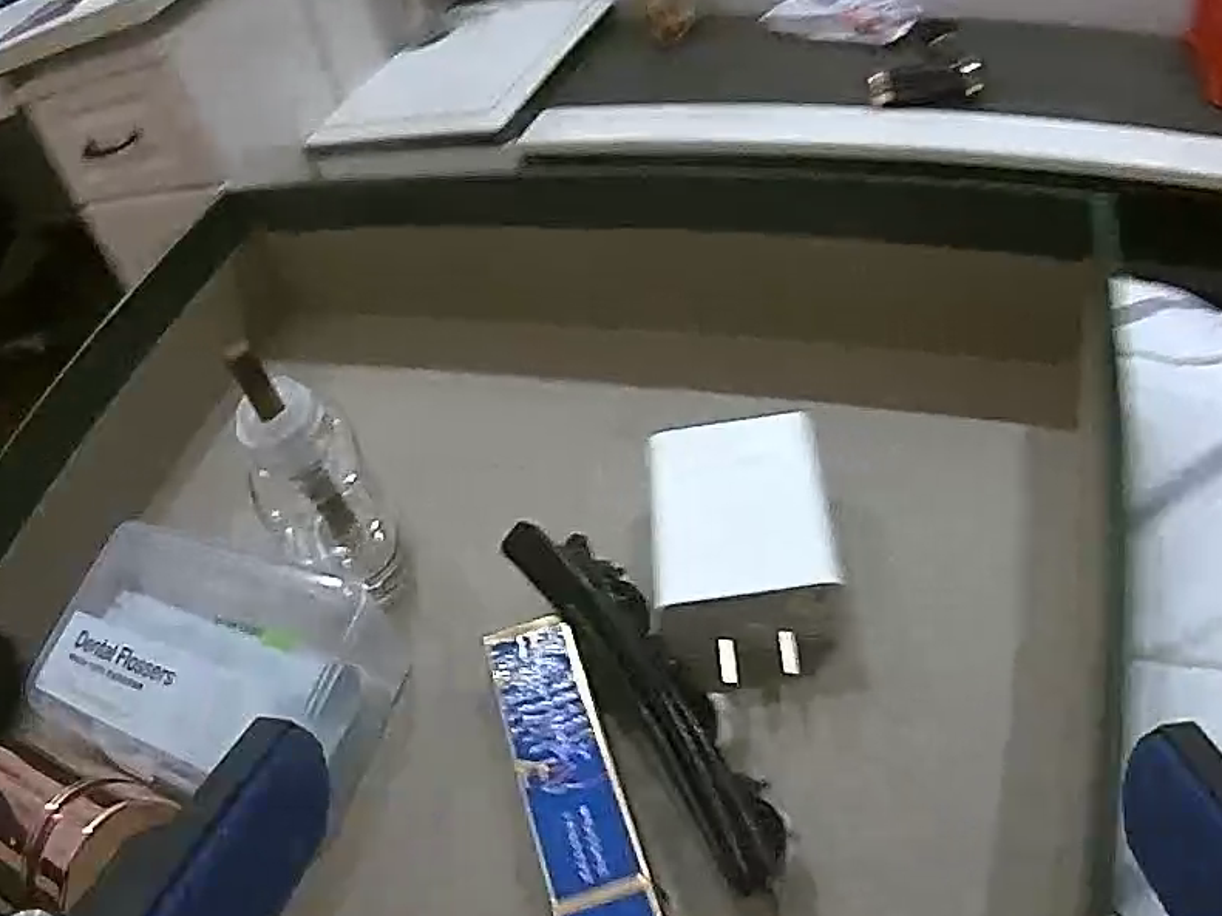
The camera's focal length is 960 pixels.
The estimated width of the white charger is 39 millimeters.
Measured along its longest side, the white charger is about 60 millimeters.
